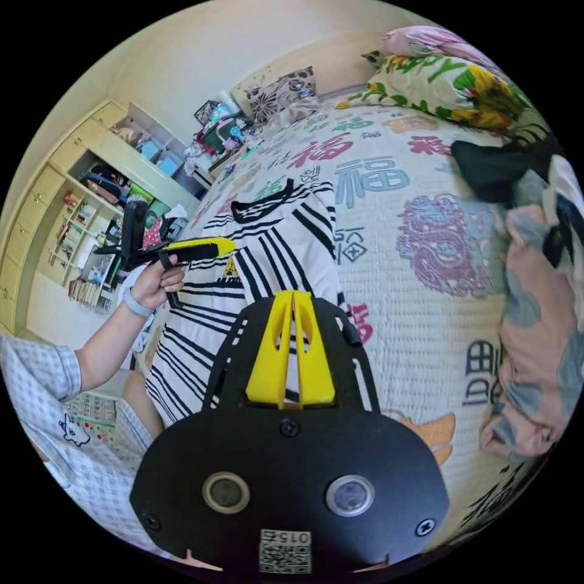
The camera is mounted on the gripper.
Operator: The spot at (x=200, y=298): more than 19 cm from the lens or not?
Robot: yep
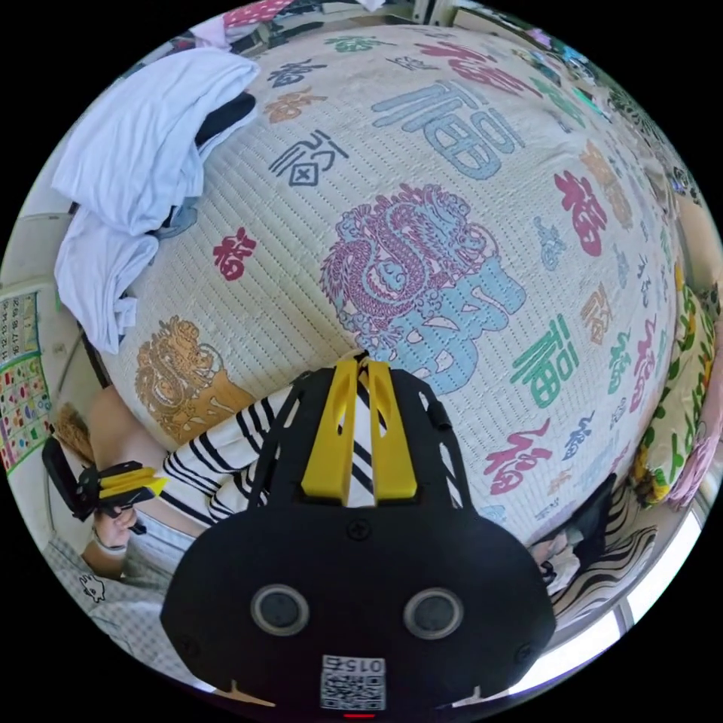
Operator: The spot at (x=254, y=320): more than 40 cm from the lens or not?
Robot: nope
